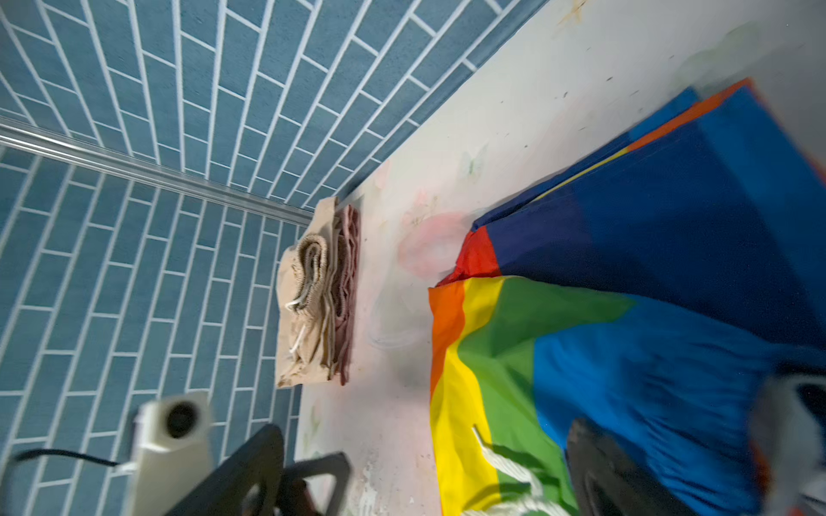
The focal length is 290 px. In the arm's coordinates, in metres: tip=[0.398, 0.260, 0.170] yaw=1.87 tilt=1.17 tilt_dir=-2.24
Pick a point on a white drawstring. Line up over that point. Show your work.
White drawstring: pixel (526, 477)
Spot straight below the gripper: (562, 420)
Offset right in the image ≈ -0.036 m
Offset up in the image ≈ -0.031 m
Image right, in the arm's axes = (cos(yaw), sin(yaw)) = (cos(1.87), sin(1.87)) = (-0.295, 0.956)
Image up, in the arm's axes = (-sin(yaw), cos(yaw)) = (-0.956, -0.295)
Move = offset right · image right + offset up · image up = -0.036 · (-0.295, 0.956) + (-0.031) · (-0.956, -0.295) = (0.040, -0.025) m
New position = tip + move = (0.398, 0.260) + (0.040, -0.025) = (0.438, 0.235) m
Length of the move = √(0.040² + (-0.025)²) = 0.047 m
Lined up before the move (within 0.02 m)? 0.047 ≥ 0.02, so no
